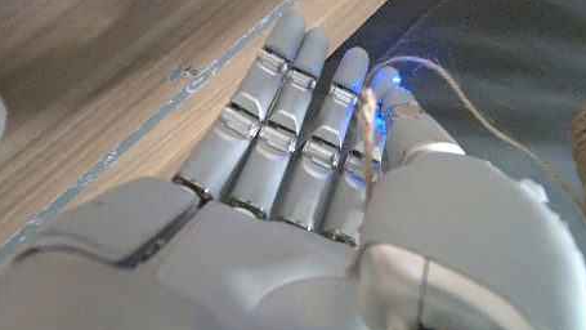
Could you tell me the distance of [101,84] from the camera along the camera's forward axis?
171 millimetres

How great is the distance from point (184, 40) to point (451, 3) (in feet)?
2.12

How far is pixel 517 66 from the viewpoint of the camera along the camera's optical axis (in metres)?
0.57

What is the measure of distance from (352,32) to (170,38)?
1.483 feet

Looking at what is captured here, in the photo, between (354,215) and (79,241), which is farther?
(354,215)

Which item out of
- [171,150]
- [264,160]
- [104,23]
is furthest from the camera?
[171,150]

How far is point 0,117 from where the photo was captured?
0.349 feet

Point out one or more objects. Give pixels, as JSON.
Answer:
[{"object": "tan strand", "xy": [368, 111]}]

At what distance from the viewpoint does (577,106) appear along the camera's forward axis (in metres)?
0.56

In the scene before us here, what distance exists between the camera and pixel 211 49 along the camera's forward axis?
23.1 centimetres

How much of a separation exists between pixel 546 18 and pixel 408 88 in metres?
0.38

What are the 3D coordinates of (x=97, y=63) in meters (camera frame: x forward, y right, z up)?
(0.159, -0.105, 0.050)

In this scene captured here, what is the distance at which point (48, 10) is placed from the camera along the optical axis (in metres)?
0.12

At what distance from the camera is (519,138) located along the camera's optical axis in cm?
54.3

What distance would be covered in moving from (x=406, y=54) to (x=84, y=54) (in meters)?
0.57

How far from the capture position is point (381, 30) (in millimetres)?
585

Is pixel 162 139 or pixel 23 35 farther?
pixel 162 139

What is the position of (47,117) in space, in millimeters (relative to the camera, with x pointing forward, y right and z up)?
(161, -131, 24)
